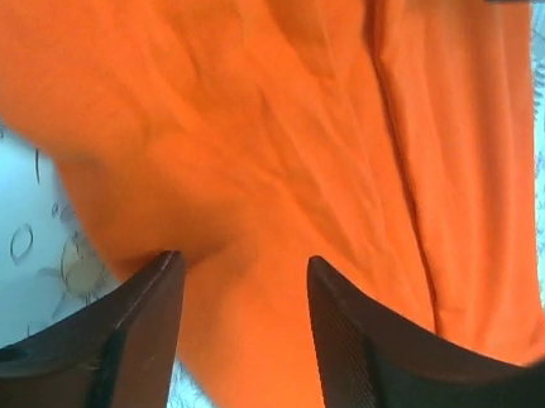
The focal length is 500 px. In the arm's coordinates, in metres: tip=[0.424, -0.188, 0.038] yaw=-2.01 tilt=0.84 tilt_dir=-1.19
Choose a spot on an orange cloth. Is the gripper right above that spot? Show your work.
Orange cloth: at (264, 82)
Going straight down, the gripper lands at: (213, 248)
Error right in the picture ≈ 0.019 m
Error up in the picture ≈ 0.052 m
Picture right, in the arm's axes = (cos(yaw), sin(yaw)) = (cos(-2.01), sin(-2.01)) = (-0.425, -0.905)
Picture up, in the arm's axes = (-sin(yaw), cos(yaw)) = (0.905, -0.425)
Move = error right · picture right + error up · picture up = 0.019 · (-0.425, -0.905) + 0.052 · (0.905, -0.425) = (0.039, -0.039) m
New position = tip + move = (0.424, -0.188) + (0.039, -0.039) = (0.463, -0.227) m
Length of the move = √(0.039² + (-0.039)²) = 0.055 m
Lined up (within 0.02 m)? 0.055 ≥ 0.02, so no
